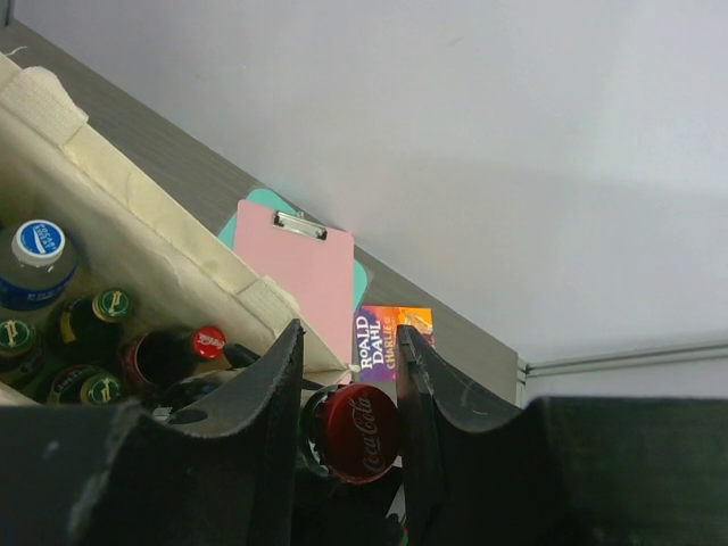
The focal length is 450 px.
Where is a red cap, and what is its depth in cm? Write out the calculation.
Location: (360, 443)
Edges: (356, 483), (363, 384)
Apparent span = √((363 - 356)² + (483 - 384)²) = 99 px
Actual span ≈ 2.5 cm
Depth = focal length · actual span / apparent span = 450 · 2.5 / 99 = 11.4 cm
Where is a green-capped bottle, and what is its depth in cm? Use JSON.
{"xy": [84, 332], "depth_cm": 39.3}
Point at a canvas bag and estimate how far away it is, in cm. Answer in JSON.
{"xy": [64, 175], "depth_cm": 29.1}
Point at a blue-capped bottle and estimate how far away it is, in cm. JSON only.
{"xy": [39, 258], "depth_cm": 32.2}
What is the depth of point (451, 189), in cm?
64.4
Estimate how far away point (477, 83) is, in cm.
49.2
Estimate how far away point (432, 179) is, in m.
0.633
